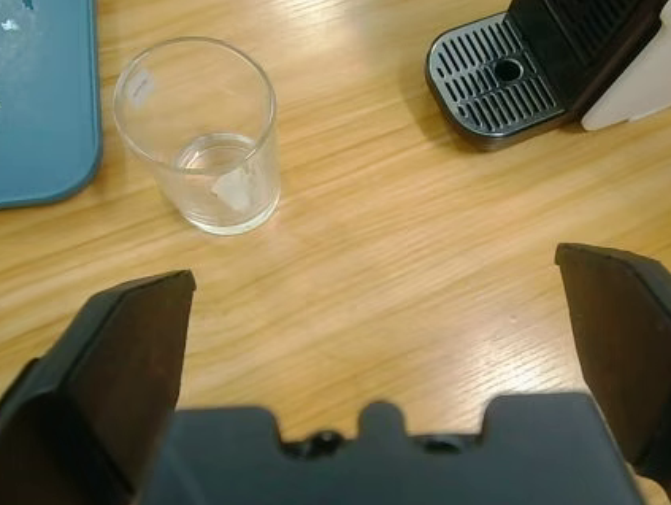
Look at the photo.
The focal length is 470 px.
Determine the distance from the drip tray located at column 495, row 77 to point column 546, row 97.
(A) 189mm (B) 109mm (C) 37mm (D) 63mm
(C)
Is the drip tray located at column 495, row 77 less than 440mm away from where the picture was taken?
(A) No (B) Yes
(B)
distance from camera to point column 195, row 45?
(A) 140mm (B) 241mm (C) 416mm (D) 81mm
(B)
